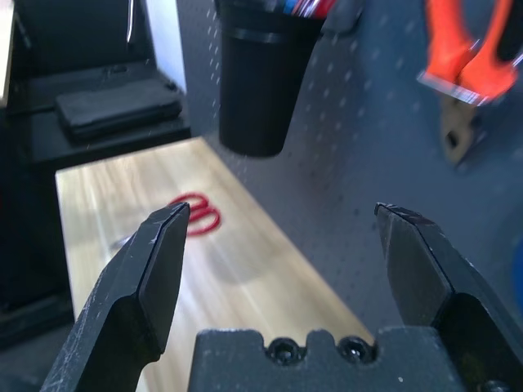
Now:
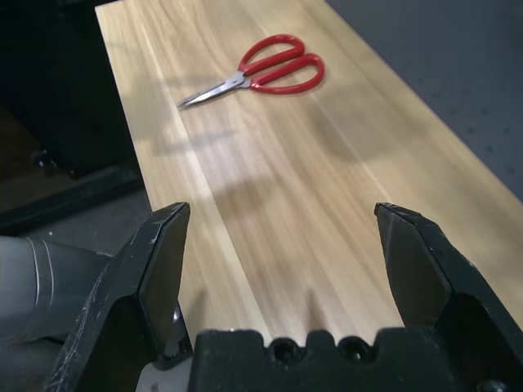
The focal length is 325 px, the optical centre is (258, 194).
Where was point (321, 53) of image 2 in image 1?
[220, 205]
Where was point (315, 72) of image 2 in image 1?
[214, 218]
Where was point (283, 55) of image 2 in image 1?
[194, 205]
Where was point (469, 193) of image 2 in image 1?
[312, 302]
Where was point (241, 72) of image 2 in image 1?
hidden
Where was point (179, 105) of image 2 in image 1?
[110, 246]
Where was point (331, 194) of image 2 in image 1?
[216, 309]
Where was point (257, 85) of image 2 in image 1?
hidden
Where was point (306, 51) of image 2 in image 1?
[210, 204]
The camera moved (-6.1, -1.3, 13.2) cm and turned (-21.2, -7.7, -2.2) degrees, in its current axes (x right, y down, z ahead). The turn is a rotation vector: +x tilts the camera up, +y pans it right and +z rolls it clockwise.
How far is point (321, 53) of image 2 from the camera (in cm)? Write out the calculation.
In image 1: (220, 205)
Lens distortion: small
With the camera's turn undone = (220, 205) rotated by (21.2, 7.7, 2.2) degrees = (265, 80)
Parallax in x = 265 − 321 = -56 px
Pixels from centre = 265 − 258 = 7 px
Depth = (focal length × move right − pixels from centre × move ahead) / parallax = (325 × (-6.1) − 7 × 13.2) / (-56) = (-1982.5 − 92.4) / (-56) = -2074.9 / (-56) = 37.1 cm
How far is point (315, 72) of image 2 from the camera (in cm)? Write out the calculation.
In image 1: (214, 218)
Lens distortion: small
With the camera's turn undone = (214, 218) rotated by (21.2, 7.7, 2.2) degrees = (259, 94)
Parallax in x = 259 − 315 = -56 px
Pixels from centre = 259 − 258 = 1 px
Depth = (focal length × move right − pixels from centre × move ahead) / parallax = (325 × (-6.1) − 1 × 13.2) / (-56) = (-1982.5 − 13.2) / (-56) = -1995.7 / (-56) = 35.6 cm
